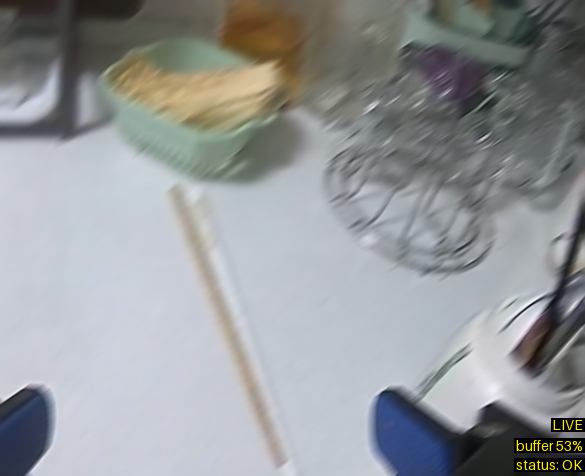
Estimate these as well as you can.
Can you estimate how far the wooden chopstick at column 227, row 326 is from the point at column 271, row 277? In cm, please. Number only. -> 6.1
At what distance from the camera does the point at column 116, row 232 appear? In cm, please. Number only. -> 43.2
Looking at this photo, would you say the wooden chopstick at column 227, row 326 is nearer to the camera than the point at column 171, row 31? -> yep
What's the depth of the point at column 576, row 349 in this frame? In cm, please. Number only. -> 30.2
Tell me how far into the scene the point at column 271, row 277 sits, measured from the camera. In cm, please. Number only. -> 44.2
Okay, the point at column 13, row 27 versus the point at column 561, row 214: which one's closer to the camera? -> point at column 13, row 27
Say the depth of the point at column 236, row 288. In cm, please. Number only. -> 42.4
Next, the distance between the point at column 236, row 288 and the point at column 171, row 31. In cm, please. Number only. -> 34.2
